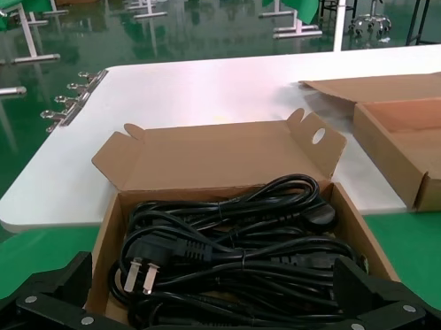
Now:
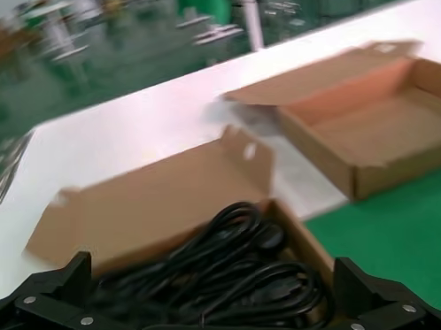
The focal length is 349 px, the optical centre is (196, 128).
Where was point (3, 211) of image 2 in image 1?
[71, 130]
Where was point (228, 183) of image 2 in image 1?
[289, 159]
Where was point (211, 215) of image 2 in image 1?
[267, 181]
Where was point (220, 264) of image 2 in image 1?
[267, 225]
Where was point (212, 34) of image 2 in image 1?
[292, 30]
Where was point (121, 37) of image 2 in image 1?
[200, 12]
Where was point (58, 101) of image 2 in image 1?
[126, 57]
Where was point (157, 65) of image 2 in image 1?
[227, 47]
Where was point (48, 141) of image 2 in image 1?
[121, 81]
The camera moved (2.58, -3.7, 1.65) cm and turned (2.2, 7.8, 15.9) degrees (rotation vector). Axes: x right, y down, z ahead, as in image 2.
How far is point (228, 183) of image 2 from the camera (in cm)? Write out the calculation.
Match in image 1: (289, 159)
Lens distortion: small
Without the rotation = (289, 159) rotated by (-2.2, -7.8, -15.9) degrees = (247, 152)
Shift in y = 152 - 183 = -31 px
Pixels from centre = 152 - 128 = 24 px
Depth = (focal length * move down - pixels from centre * move ahead) / shift = (349 * (-3.7) - 24 * 1.65) / (-31) = (-1291.3 - 39.6) / (-31) = -1330.9 / (-31) = 42.9 cm
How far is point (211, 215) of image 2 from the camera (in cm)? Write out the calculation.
Match in image 1: (267, 181)
Lens distortion: small
Without the rotation = (267, 181) rotated by (-2.2, -7.8, -15.9) degrees = (233, 179)
Shift in y = 179 - 215 = -36 px
Pixels from centre = 179 - 128 = 51 px
Depth = (focal length * move down - pixels from centre * move ahead) / shift = (349 * (-3.7) - 51 * 1.65) / (-36) = (-1291.3 - 84.15) / (-36) = -1375.45 / (-36) = 38.2 cm
